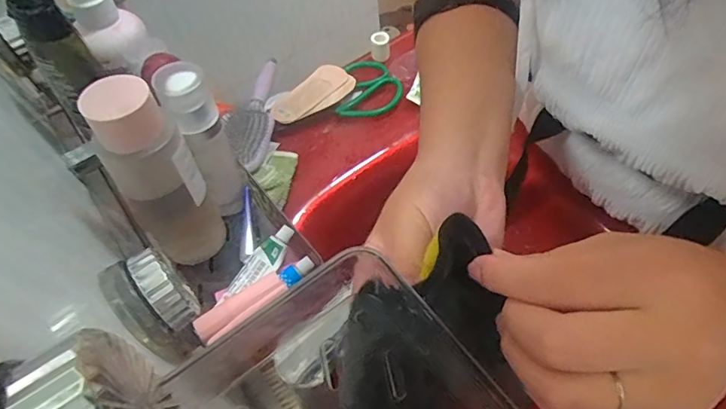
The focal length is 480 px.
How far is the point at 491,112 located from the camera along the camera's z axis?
0.31m

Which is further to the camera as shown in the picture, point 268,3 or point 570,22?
point 268,3

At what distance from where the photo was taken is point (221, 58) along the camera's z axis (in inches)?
41.66

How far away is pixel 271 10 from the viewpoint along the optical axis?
111.8 cm

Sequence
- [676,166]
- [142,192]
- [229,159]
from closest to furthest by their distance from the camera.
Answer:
[676,166]
[142,192]
[229,159]

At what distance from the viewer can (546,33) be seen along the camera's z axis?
29.7cm

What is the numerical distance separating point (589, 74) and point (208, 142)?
26.2cm

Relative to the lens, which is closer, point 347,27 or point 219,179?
point 219,179

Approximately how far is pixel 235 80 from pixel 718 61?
1048mm

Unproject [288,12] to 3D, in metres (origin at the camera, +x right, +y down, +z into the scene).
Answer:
(-0.179, -0.462, 1.143)

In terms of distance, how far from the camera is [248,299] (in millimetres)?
343

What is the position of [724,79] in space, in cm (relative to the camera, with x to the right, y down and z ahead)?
(17.8, -6.2, 22.5)

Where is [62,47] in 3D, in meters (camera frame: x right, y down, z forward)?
(-0.212, -0.111, 0.344)

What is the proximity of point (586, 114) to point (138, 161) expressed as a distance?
29.2 centimetres

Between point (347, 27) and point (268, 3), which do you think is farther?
point (347, 27)

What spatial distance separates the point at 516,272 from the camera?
202 millimetres

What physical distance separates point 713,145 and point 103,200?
1.500 feet

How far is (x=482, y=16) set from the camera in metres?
0.35

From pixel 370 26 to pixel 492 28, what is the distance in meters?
1.09

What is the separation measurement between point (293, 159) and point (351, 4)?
783 millimetres

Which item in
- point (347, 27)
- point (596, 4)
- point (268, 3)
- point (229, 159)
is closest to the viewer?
point (596, 4)

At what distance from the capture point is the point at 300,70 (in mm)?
1258

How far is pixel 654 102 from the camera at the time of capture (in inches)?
10.33
